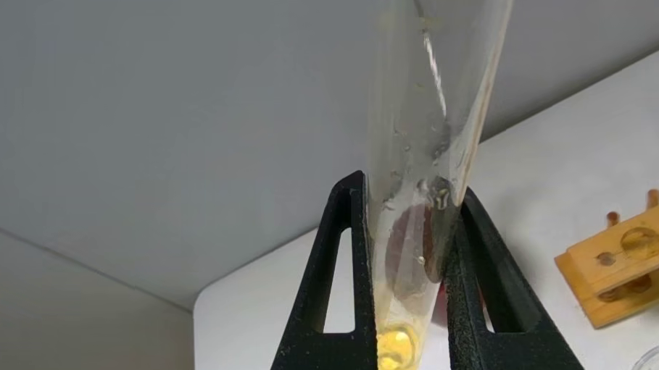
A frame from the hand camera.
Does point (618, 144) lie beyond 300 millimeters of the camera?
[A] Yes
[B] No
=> A
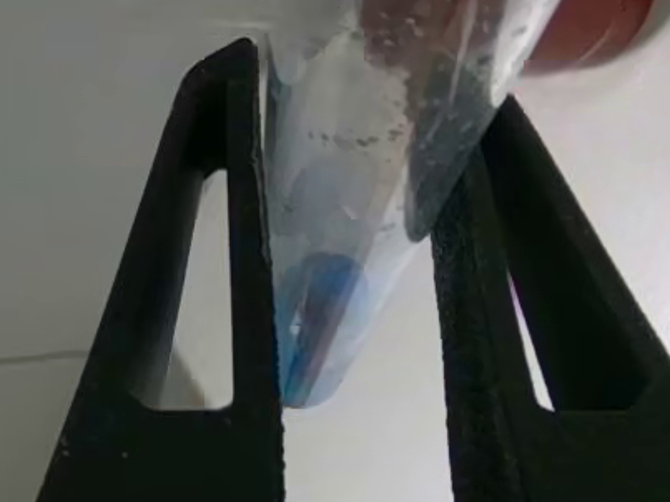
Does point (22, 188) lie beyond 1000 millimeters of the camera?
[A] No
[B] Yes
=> A
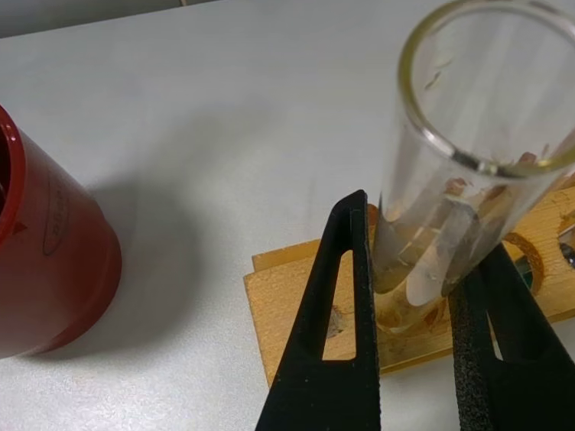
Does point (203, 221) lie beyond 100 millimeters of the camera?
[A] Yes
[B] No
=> A
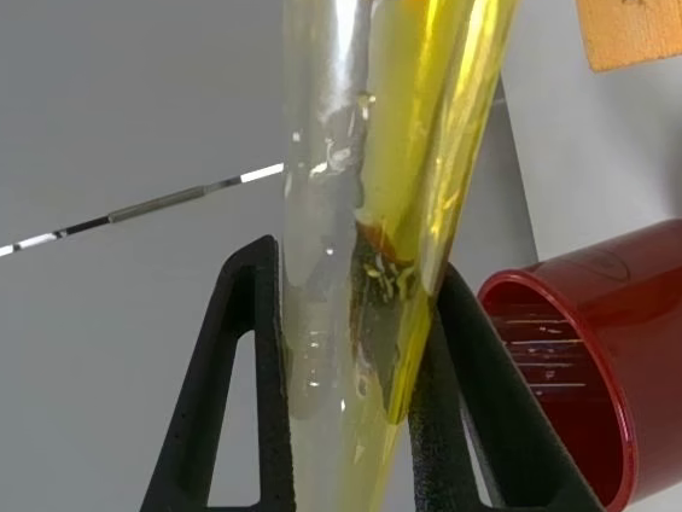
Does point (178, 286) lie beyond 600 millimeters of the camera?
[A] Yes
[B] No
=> B
